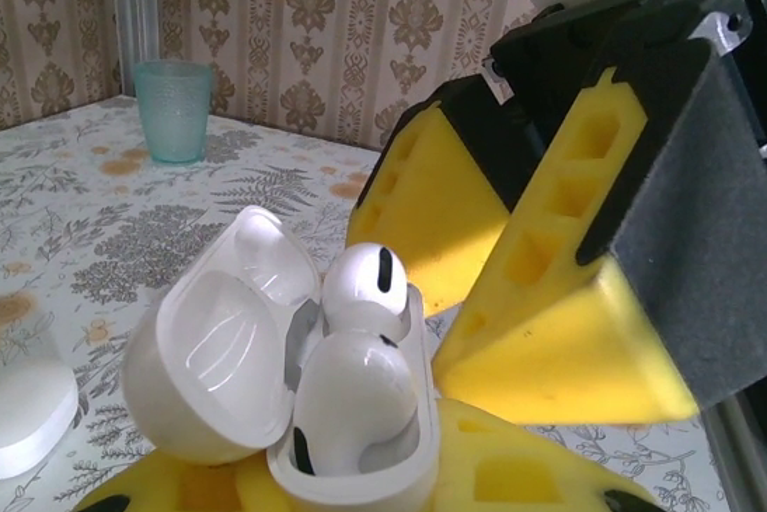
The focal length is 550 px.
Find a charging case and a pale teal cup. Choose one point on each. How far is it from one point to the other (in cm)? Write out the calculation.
Charging case: pixel (213, 366), depth ≈ 6.4 cm
Pale teal cup: pixel (173, 86), depth ≈ 53.8 cm
Offset in the image plane ≈ 22.9 cm
Depth offset = 53.8 - 6.4 = 47.4 cm
Total distance = sqrt(offset in the image plane^2 + depth offset^2) = sqrt(22.9^2 + 47.4^2) = 52.6 cm
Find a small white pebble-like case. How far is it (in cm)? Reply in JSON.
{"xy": [17, 420], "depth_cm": 24.9}
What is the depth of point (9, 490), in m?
0.245
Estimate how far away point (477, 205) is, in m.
0.155
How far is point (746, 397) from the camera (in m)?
0.358
